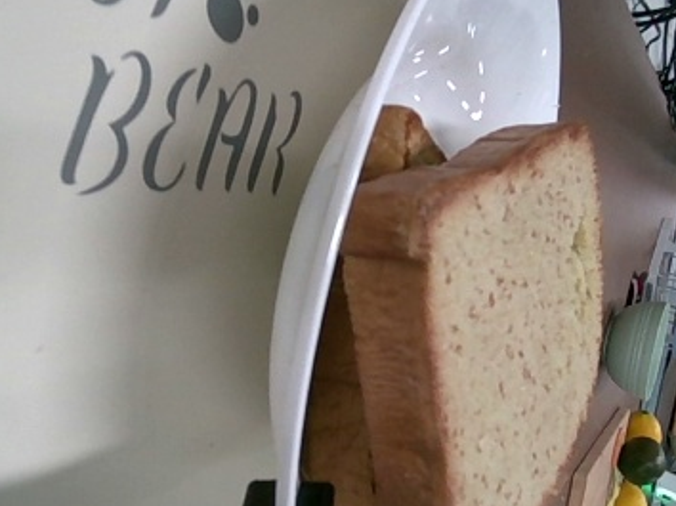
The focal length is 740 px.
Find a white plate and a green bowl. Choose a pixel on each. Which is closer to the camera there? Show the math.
White plate: pixel (470, 56), depth ≈ 24.2 cm
Green bowl: pixel (636, 340), depth ≈ 87.3 cm
Depths: 24.2 < 87.3
Closer to the camera: white plate
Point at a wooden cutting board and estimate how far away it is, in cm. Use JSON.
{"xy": [592, 484], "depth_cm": 89.6}
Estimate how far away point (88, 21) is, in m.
0.146
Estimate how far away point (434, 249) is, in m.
0.149
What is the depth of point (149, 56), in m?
0.161
